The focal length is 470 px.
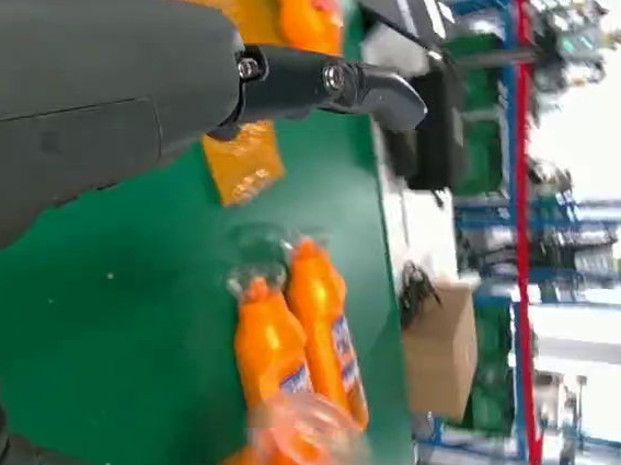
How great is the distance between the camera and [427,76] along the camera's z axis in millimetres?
915

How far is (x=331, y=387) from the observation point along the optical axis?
57.9 centimetres

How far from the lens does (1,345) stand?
11.74 inches

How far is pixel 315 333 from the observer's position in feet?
1.85

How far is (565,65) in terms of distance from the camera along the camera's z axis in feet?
10.98
